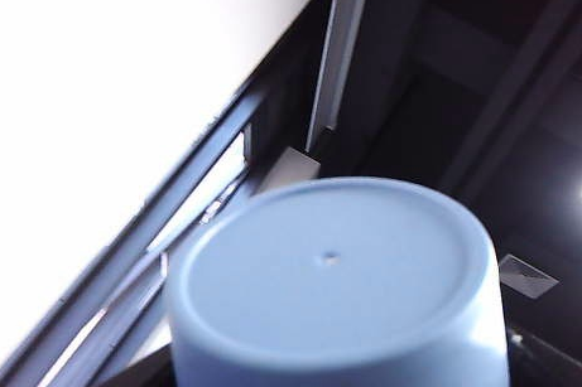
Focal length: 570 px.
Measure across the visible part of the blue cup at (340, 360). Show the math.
Actual size ≈ 5.5 cm
Endpoints: (175, 376), (506, 345)
Size in pixels = √((506 − 175)² + (376 − 345)²) = 332 px
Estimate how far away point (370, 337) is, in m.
0.08
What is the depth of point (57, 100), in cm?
100.6
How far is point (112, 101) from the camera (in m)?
1.15
